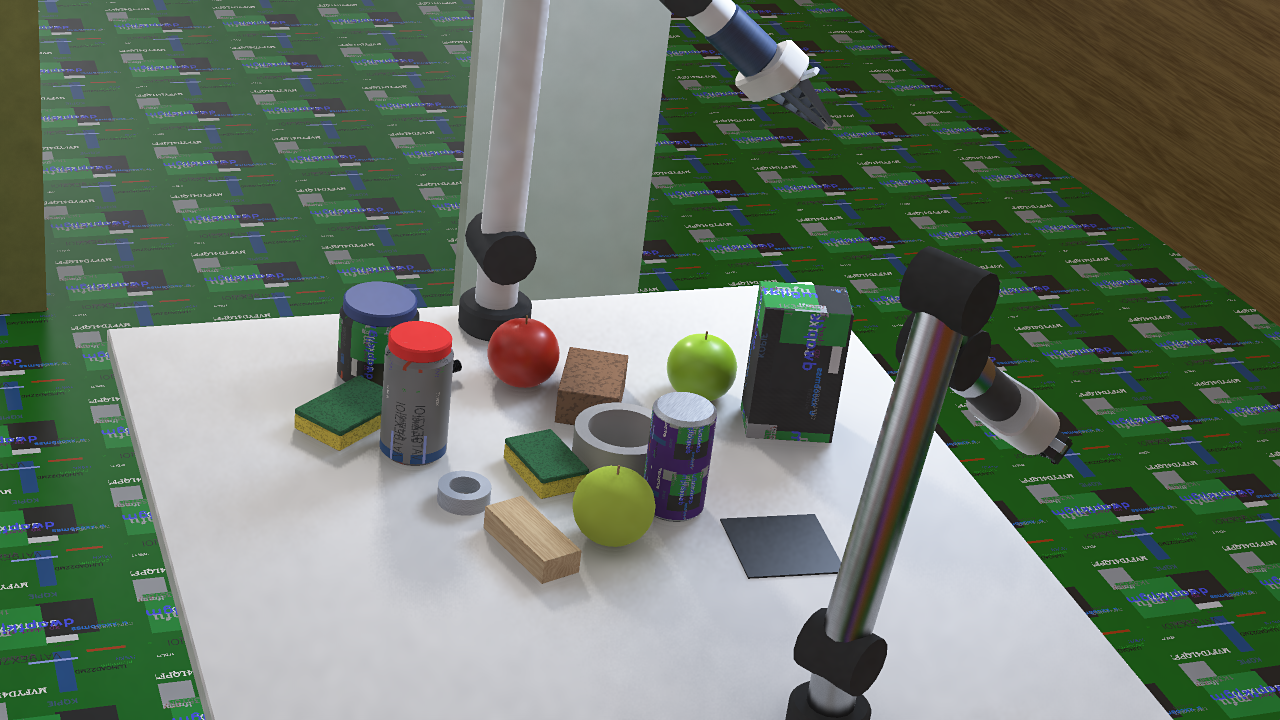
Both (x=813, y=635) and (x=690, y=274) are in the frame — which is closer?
(x=813, y=635)

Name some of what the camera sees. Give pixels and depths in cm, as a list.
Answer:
- tile (781, 546): 225.8 cm
- box (589, 382): 242.5 cm

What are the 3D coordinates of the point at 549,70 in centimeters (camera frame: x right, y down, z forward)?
(-16.4, -52.4, 399.8)

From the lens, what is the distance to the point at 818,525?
2.299 meters

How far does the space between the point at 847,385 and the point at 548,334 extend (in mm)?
365

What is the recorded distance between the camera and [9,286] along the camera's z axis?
13.981ft

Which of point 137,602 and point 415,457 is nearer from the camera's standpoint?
point 415,457

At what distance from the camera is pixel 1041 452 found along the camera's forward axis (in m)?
2.114

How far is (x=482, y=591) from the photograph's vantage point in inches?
84.20

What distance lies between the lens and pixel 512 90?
95.56 inches

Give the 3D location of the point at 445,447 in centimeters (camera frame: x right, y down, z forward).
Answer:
(-20.5, 9.2, 233.2)

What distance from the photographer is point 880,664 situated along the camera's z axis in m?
1.964

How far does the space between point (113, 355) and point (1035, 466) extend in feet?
7.283

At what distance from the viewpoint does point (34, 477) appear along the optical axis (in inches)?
150.40

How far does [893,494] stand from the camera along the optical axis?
1884 mm

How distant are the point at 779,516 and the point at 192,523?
0.601 metres

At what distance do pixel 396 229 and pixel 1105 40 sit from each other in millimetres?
1764

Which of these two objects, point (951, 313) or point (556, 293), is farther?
point (556, 293)
